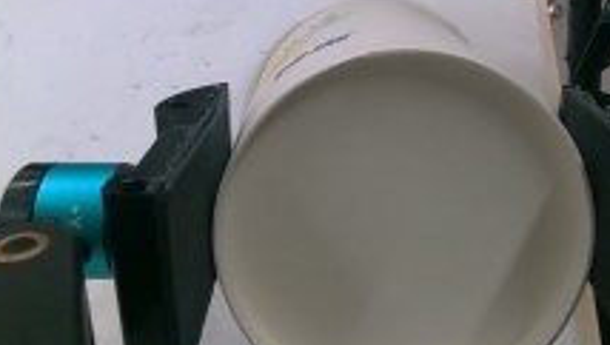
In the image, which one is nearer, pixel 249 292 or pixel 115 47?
pixel 249 292

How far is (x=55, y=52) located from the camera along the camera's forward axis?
34.3cm

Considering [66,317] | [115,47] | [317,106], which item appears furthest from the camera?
[115,47]

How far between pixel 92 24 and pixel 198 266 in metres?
0.31

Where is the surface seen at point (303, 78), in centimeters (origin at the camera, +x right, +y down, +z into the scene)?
(0.0, -1.3, 8.4)

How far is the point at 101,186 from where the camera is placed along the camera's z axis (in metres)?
0.09

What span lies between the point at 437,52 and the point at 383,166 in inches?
0.68

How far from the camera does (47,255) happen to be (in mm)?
70

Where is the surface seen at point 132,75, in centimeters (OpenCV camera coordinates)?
(-9.2, -5.3, 33.4)

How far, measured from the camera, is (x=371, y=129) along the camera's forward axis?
0.08 metres

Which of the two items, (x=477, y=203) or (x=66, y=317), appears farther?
(x=477, y=203)

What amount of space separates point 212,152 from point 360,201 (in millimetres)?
24

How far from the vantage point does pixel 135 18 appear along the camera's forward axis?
0.37 meters

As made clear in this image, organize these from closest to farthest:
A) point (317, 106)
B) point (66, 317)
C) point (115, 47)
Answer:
point (66, 317)
point (317, 106)
point (115, 47)

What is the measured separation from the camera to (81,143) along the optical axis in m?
0.30

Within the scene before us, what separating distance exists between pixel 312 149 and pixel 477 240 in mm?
27

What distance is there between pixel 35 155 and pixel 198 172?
0.746 feet

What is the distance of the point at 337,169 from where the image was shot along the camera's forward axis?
0.282ft

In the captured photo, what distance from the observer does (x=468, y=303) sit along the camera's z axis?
8.9cm

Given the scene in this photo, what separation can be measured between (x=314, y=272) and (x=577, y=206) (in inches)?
1.52

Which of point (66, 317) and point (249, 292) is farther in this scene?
point (249, 292)

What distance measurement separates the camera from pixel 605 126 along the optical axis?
0.300 ft

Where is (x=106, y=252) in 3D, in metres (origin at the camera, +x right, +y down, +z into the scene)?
(-0.025, 0.010, 0.082)
